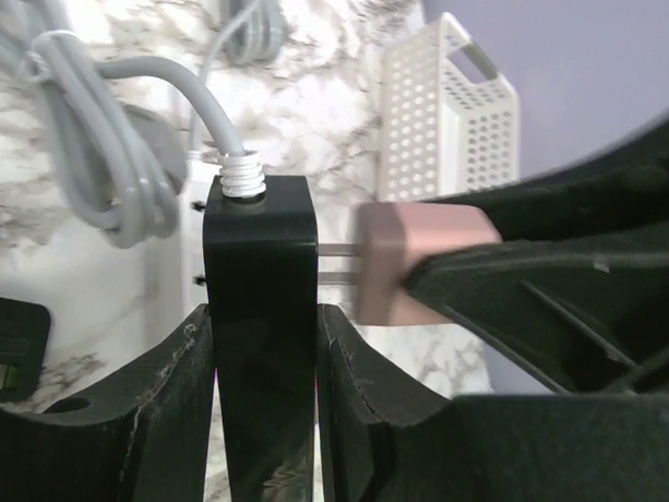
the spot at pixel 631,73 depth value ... 23.3 inches
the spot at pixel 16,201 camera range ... 9.8 inches
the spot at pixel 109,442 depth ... 1.9 inches
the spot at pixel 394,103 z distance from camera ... 21.5 inches
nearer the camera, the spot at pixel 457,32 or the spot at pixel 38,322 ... The spot at pixel 38,322
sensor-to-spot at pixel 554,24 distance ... 24.6 inches
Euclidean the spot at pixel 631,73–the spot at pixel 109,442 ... 27.5 inches
